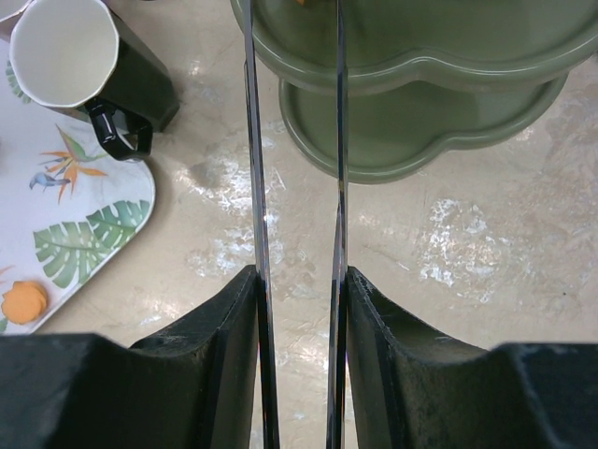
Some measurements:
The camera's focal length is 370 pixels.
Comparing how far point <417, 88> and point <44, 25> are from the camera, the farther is point <417, 88>.
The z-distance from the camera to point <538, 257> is 309mm.
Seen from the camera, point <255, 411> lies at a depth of 336mm.
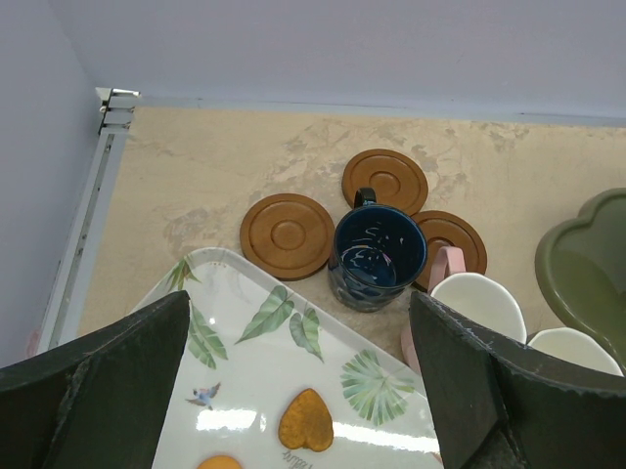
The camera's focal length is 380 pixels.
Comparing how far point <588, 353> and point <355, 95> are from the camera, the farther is point <355, 95>.
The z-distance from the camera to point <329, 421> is 345mm.
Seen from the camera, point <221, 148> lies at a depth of 497mm.
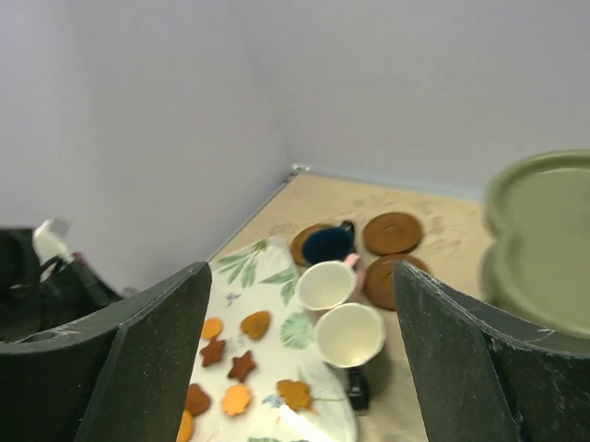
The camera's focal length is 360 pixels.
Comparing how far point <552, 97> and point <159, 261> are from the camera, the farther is point <159, 261>.
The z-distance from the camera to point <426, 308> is 109mm.
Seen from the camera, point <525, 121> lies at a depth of 548mm.
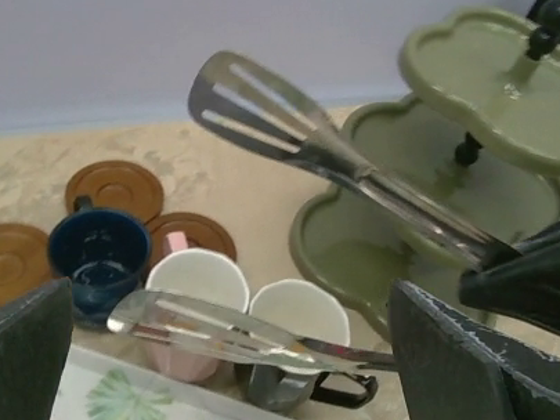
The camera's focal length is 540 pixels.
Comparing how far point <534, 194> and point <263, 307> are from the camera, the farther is point <534, 194>.
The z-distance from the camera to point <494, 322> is 595mm.
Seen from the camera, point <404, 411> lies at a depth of 521mm.
